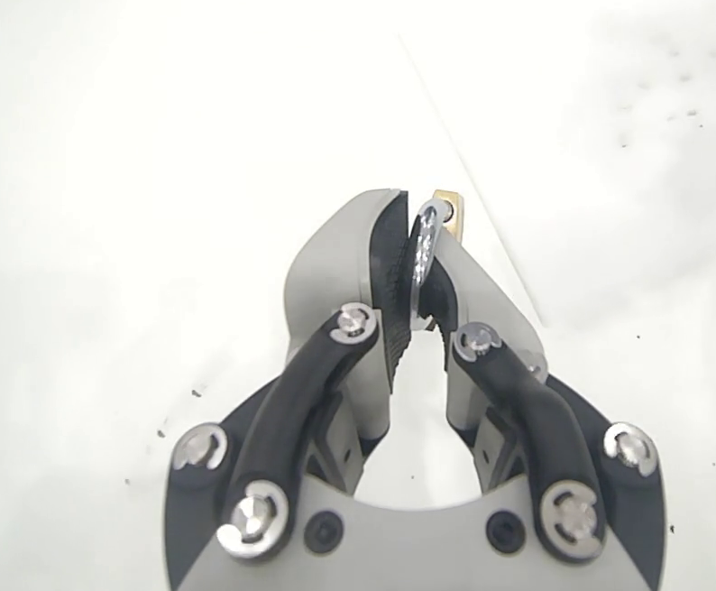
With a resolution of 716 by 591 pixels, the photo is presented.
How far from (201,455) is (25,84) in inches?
10.94

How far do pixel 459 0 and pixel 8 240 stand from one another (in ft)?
0.941

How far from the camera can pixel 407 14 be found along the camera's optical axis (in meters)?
0.238

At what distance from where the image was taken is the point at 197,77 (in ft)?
0.802

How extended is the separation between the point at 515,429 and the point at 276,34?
255mm

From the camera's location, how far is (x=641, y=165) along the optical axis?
0.722 ft

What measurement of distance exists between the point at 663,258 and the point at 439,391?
14.4 cm

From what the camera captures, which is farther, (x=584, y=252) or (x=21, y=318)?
(x=21, y=318)

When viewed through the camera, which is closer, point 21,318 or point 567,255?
point 567,255

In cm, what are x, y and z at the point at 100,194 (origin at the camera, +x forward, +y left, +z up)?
(24.3, 13.7, 5.4)

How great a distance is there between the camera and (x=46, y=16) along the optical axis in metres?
0.253

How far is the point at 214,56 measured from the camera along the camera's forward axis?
245 mm

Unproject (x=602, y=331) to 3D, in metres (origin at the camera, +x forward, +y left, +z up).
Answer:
(0.217, -0.129, -0.021)

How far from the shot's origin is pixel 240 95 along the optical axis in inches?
9.51

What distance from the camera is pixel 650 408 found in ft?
0.699

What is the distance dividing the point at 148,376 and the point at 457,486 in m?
0.162

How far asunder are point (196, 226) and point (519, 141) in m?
0.183

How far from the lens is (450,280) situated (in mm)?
100

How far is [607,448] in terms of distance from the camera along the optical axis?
7.1 centimetres

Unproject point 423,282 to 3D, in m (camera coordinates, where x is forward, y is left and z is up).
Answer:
(0.105, -0.016, 0.003)

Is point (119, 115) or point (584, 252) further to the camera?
point (119, 115)
